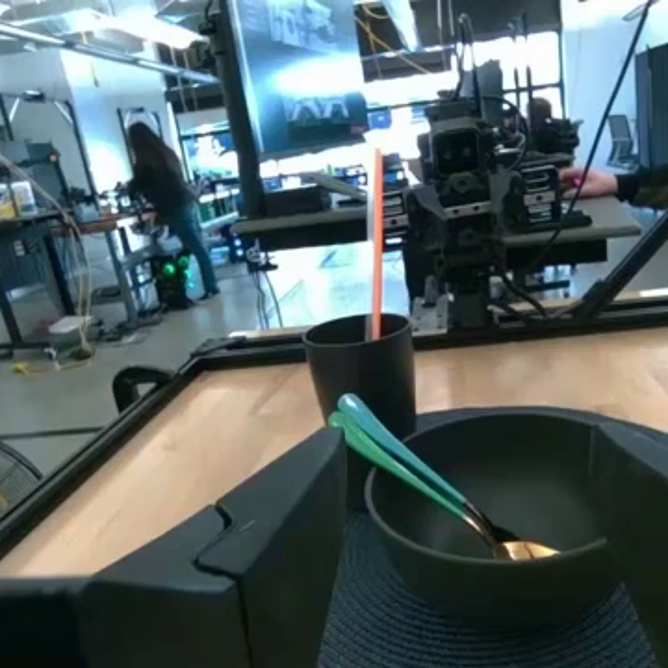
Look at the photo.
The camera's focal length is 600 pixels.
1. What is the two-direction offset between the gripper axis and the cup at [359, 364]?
0.047 m left, then 0.110 m down
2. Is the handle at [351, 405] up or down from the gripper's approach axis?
down
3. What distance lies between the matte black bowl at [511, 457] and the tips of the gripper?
roughly 0.286 m
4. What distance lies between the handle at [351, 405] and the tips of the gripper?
roughly 0.259 m
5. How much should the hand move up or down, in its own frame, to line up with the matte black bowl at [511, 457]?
0.146 m down
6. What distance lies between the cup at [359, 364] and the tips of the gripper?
roughly 0.329 m
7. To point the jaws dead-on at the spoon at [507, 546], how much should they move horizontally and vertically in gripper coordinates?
0.044 m right, then 0.164 m down
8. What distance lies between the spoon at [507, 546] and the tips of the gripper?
roughly 0.245 m
